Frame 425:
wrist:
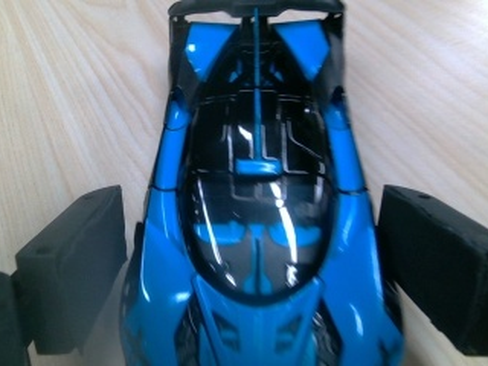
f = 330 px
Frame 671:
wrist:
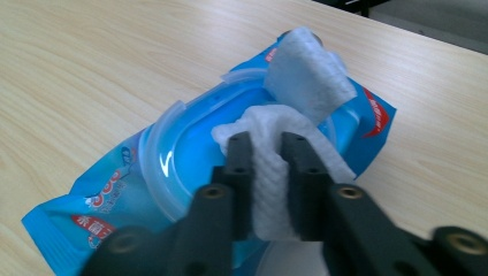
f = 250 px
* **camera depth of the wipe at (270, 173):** 8.5 centimetres
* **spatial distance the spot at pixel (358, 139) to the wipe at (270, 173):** 9.1 centimetres
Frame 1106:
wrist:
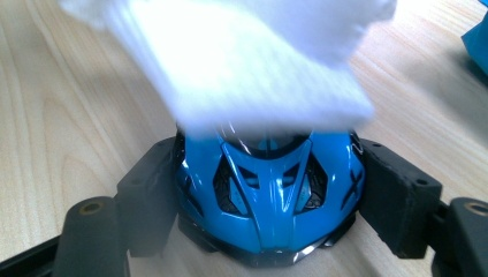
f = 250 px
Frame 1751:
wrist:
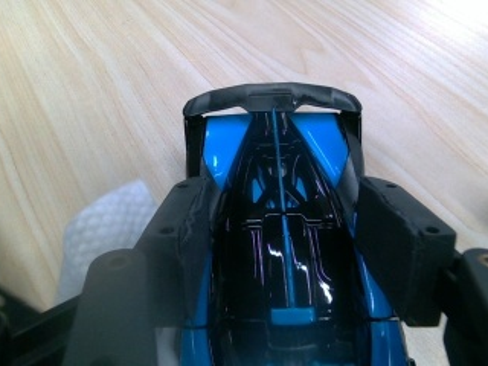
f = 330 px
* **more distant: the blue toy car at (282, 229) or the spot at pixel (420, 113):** The spot at pixel (420, 113)
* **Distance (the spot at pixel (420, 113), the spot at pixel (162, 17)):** 17.0 centimetres
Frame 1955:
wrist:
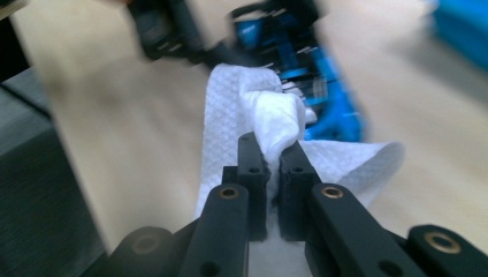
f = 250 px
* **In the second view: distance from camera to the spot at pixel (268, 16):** 29.4 centimetres
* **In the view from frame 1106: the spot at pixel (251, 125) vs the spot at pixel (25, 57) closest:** The spot at pixel (251, 125)
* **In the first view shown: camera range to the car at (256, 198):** 7.9 centimetres
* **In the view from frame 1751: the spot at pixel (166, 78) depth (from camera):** 18.7 centimetres
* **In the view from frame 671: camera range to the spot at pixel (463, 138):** 21.0 centimetres
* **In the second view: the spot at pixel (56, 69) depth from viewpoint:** 25.3 centimetres
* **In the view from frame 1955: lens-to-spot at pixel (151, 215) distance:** 15.3 centimetres
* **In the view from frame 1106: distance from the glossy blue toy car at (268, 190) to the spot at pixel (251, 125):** 2.2 centimetres
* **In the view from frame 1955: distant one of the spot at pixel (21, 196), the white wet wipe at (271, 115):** The spot at pixel (21, 196)
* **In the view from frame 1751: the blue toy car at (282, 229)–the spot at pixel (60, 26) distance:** 21.9 centimetres
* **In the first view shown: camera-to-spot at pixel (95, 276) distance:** 7.4 centimetres
